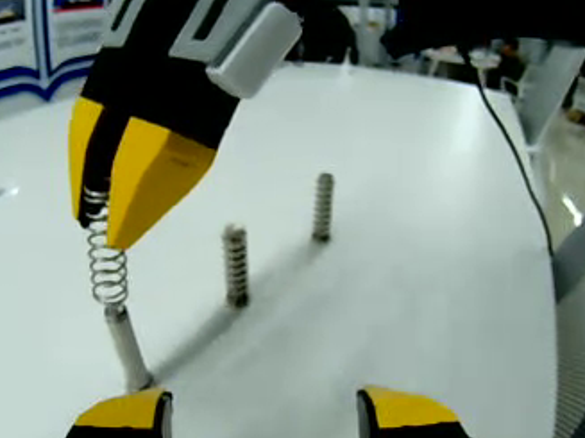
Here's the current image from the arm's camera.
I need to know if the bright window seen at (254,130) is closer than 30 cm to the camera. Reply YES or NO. There isn't a bright window in this view.
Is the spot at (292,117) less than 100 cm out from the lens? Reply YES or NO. YES
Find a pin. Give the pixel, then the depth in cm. (133,349), 16.3 cm
